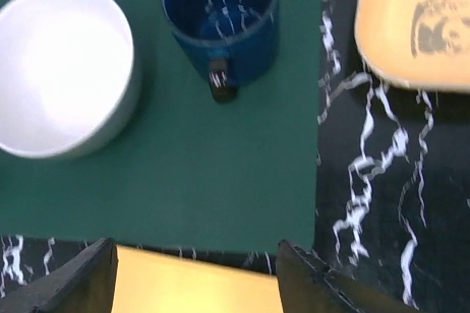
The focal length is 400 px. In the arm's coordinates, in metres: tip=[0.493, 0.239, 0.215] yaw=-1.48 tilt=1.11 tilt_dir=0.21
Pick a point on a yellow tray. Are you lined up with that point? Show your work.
Yellow tray: at (438, 17)
Spot straight below the gripper: (256, 271)
Offset right in the image ≈ 0.164 m
Offset up in the image ≈ 0.207 m
Image right, in the arm's axes = (cos(yaw), sin(yaw)) = (cos(-1.48), sin(-1.48)) = (0.091, -0.996)
Image up, in the arm's axes = (-sin(yaw), cos(yaw)) = (0.996, 0.091)
Move = offset right × image right + offset up × image up = 0.164 × (0.091, -0.996) + 0.207 × (0.996, 0.091) = (0.221, -0.145) m
Goal = tip + move = (0.493, 0.239) + (0.221, -0.145) = (0.714, 0.094) m
Distance to move = √(0.221² + (-0.145)²) = 0.264 m
Lined up (within 0.02 m)? 0.264 ≥ 0.02, so no
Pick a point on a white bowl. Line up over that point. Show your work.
White bowl: at (55, 75)
Spot straight below the gripper: (256, 271)
Offset right in the image ≈ -0.179 m
Offset up in the image ≈ 0.186 m
Image right, in the arm's axes = (cos(yaw), sin(yaw)) = (cos(-1.48), sin(-1.48)) = (0.091, -0.996)
Image up, in the arm's axes = (-sin(yaw), cos(yaw)) = (0.996, 0.091)
Move = offset right × image right + offset up × image up = -0.179 × (0.091, -0.996) + 0.186 × (0.996, 0.091) = (0.169, 0.195) m
Goal = tip + move = (0.493, 0.239) + (0.169, 0.195) = (0.662, 0.434) m
Distance to move = √(0.169² + 0.195²) = 0.258 m
Already lined up (within 0.02 m)? 0.258 ≥ 0.02, so no
